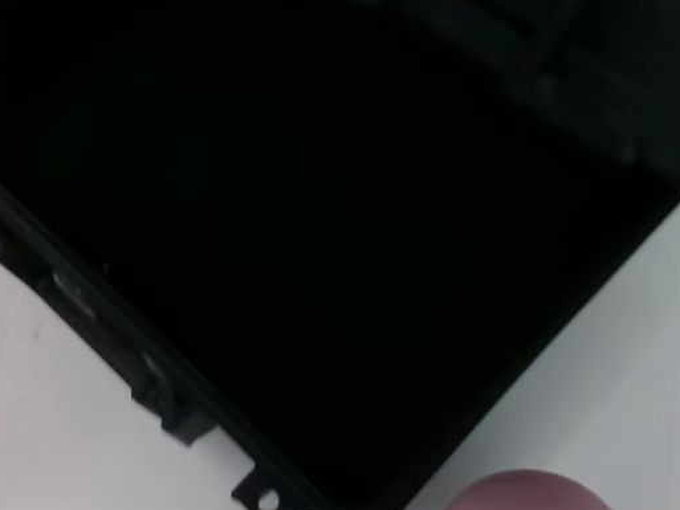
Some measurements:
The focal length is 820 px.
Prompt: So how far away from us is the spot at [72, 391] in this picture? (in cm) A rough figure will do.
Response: 33 cm.

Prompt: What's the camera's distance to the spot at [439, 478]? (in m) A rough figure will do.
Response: 0.33 m.

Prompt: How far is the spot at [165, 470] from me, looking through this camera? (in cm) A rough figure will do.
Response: 32 cm.

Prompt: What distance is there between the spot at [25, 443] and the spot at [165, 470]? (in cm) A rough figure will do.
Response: 6 cm.

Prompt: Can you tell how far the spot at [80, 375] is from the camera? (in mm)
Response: 333 mm.

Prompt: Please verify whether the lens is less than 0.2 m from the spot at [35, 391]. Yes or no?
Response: No.

